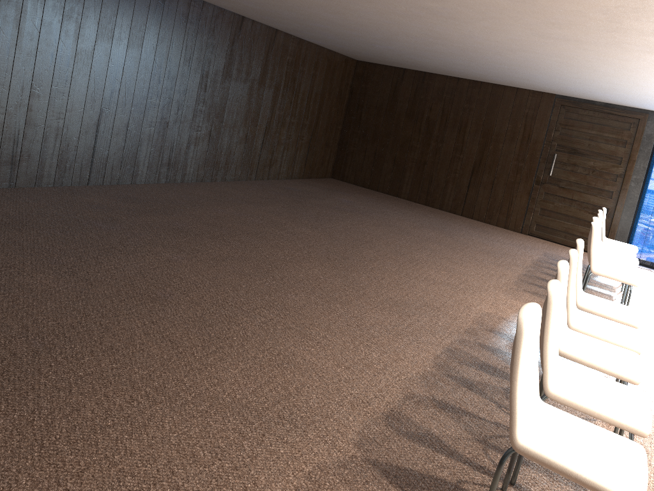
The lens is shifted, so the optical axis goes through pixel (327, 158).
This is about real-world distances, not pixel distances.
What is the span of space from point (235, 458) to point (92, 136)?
485 cm

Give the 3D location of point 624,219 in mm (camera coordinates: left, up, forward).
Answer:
(-4768, -972, 8977)

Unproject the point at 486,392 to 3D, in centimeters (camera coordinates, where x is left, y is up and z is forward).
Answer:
(-98, -143, 342)

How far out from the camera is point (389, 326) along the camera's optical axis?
4.15 metres

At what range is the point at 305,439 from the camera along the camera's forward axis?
2.56 m

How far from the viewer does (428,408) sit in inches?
121

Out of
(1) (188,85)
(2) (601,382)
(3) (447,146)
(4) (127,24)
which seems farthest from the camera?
(3) (447,146)

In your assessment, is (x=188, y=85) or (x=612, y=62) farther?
(x=188, y=85)

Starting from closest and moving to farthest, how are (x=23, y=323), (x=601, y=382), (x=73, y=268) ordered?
(x=601, y=382)
(x=23, y=323)
(x=73, y=268)

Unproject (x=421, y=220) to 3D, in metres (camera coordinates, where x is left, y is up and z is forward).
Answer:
(-1.51, -0.98, 8.92)

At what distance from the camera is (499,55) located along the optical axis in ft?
21.3

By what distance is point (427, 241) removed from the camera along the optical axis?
24.2ft

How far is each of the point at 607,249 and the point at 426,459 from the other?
5.42 metres

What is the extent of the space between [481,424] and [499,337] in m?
1.46

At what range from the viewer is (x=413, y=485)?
2.40 metres

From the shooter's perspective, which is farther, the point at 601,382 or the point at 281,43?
the point at 281,43

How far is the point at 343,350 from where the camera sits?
3577 millimetres

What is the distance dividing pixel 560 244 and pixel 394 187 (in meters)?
3.12

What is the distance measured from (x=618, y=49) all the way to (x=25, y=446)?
4.85 m

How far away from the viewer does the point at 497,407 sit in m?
3.26

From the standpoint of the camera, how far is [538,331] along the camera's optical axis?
236cm

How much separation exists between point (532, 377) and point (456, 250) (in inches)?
194

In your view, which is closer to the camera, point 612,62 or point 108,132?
point 612,62
